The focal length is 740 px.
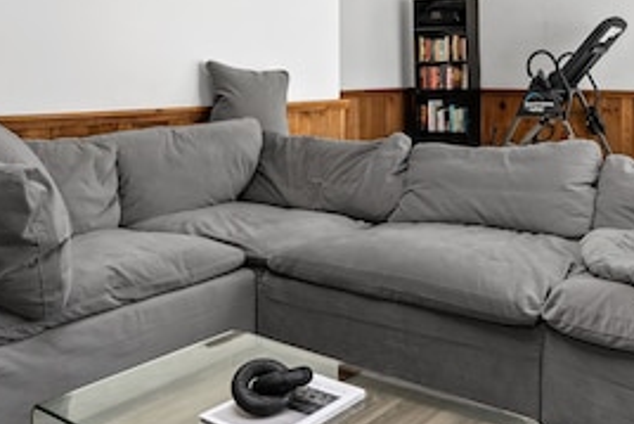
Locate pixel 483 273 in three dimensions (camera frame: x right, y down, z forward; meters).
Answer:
(0.52, 0.19, 2.30)

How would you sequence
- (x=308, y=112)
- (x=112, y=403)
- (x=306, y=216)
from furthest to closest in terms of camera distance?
(x=308, y=112)
(x=306, y=216)
(x=112, y=403)

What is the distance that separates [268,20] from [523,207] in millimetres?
2384

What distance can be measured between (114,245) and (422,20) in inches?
190

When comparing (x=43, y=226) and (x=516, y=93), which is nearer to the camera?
(x=43, y=226)

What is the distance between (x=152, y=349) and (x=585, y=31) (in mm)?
4993

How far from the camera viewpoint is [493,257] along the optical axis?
2436 mm

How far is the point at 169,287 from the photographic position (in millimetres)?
2742

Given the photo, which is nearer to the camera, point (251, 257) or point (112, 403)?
point (112, 403)

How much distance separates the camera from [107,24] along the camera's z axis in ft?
12.5

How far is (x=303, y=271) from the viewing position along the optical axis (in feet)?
9.08

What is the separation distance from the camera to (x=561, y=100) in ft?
18.8

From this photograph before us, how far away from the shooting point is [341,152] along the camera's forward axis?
3.53 meters

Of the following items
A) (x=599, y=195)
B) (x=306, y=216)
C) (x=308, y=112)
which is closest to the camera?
(x=599, y=195)

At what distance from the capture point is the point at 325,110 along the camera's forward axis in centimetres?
510

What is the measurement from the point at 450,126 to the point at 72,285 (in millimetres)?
5085

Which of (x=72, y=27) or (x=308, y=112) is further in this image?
(x=308, y=112)

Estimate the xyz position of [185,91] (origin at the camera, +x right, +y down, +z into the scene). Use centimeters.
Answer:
(-70, -68, 422)

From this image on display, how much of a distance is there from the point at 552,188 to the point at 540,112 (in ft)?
10.6

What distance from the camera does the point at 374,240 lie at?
2.71 metres

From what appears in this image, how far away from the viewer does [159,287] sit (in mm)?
2706

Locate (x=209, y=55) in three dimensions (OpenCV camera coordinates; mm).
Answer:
(-587, -893, 4286)

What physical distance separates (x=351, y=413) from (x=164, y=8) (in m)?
2.90
